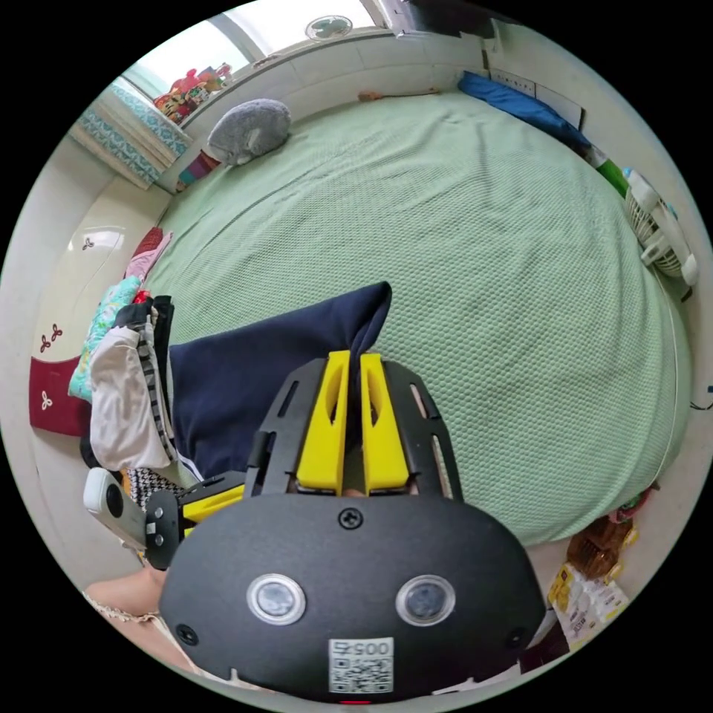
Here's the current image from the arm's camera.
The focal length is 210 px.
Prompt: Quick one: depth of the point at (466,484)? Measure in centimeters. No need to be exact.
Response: Estimated at 18 cm.

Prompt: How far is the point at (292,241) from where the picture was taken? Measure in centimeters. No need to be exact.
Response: I'd estimate 33 cm.

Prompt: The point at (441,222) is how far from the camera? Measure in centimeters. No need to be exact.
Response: Approximately 24 cm.

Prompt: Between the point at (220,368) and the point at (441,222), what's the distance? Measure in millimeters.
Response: Just about 404 mm.

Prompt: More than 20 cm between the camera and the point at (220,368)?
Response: yes

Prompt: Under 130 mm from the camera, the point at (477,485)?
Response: no

